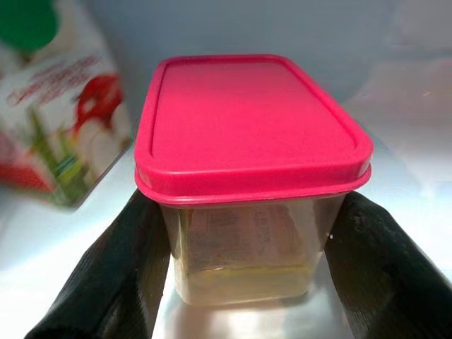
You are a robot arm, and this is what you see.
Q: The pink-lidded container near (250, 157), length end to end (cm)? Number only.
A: 10.9
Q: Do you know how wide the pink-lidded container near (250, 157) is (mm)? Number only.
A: 59
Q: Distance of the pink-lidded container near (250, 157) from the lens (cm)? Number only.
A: 7.1
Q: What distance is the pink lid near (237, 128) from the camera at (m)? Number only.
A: 0.084
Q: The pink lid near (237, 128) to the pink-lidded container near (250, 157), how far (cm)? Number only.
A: 1.6
